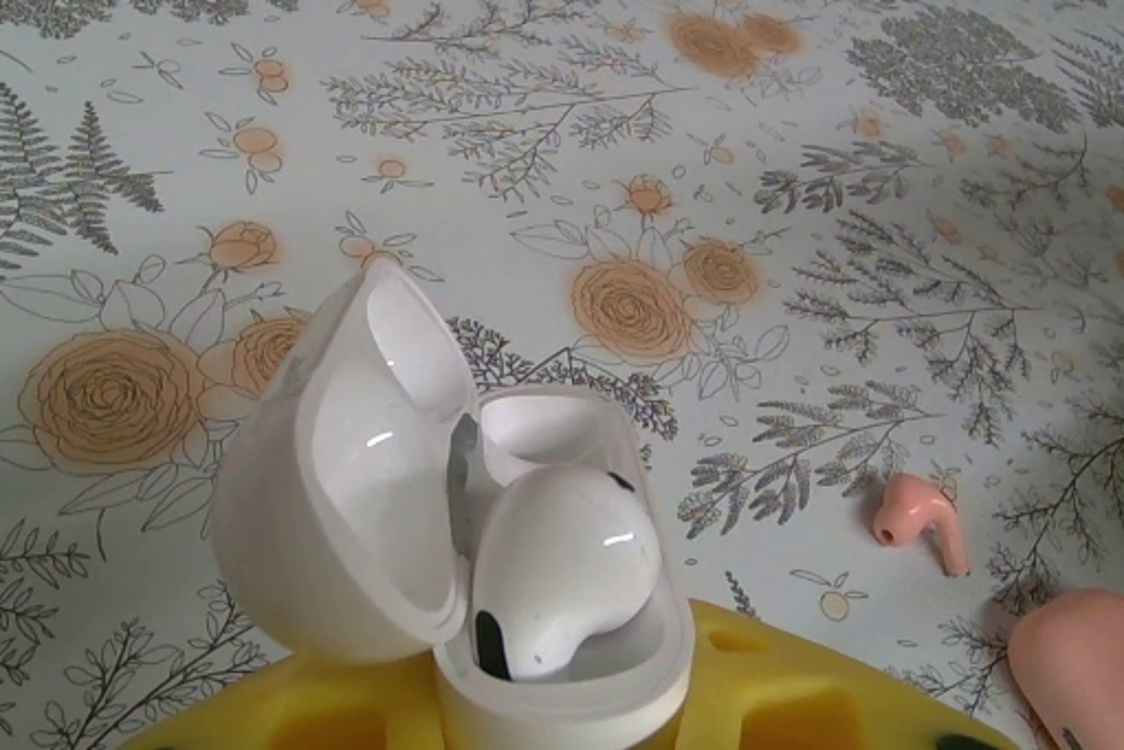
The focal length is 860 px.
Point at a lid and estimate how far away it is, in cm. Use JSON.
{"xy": [331, 509], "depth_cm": 5.7}
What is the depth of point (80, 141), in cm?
24.8
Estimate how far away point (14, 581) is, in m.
0.174
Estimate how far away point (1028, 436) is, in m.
0.287
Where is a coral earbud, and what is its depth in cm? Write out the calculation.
Position in the image: (913, 506)
Endpoints: (883, 502), (963, 539)
Span in pixels = √((963 - 883)² + (539 - 502)²) = 88 px
True span ≈ 2.5 cm
Distance from the camera = focal length · true span / span in pixels = 860 · 2.5 / 88 = 24.4 cm
